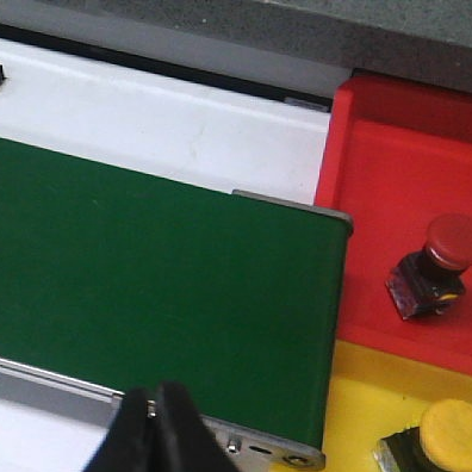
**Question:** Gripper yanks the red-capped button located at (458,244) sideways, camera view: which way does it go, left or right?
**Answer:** left

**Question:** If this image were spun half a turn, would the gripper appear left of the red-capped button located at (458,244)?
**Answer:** no

